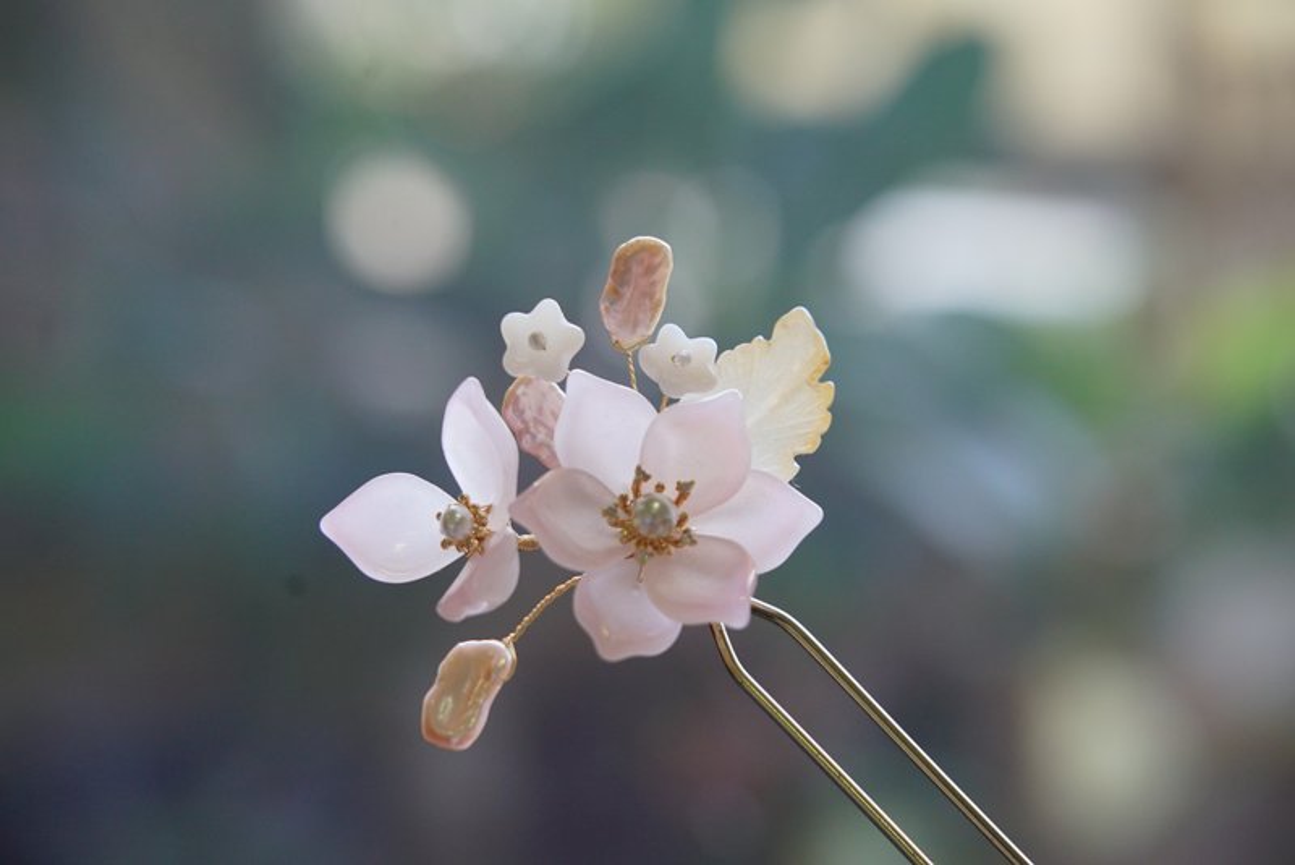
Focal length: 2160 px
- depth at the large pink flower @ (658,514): 0.26 m
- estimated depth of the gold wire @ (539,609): 0.28 m
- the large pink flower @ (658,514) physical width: 0.03 m
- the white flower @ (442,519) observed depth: 0.27 m
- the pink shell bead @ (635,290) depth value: 0.28 m
